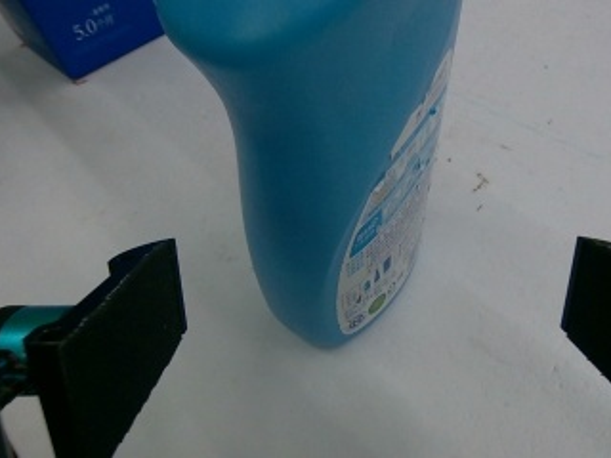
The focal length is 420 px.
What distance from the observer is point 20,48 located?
1.218 feet

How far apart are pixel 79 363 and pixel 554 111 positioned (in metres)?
0.29

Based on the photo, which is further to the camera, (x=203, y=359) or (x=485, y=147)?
(x=485, y=147)

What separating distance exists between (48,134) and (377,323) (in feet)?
0.85

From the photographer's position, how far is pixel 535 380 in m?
0.17

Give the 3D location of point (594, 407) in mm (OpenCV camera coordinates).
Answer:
(114, 71, 157)

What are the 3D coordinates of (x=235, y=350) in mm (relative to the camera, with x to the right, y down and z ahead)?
(-31, 55, 189)

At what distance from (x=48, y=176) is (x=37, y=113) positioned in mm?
74

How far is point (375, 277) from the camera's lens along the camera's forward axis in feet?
0.51

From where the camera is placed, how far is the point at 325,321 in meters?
0.15

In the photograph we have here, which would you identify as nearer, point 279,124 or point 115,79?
point 279,124

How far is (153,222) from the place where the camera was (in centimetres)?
23.8

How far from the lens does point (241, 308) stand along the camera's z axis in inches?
7.91

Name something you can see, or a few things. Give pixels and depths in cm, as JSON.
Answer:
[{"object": "bottle", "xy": [325, 163], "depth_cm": 10.6}]

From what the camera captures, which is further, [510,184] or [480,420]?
[510,184]

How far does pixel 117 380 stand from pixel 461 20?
1.185 ft

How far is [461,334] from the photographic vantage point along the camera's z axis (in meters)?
0.18

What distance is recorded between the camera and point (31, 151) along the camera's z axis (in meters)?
0.29
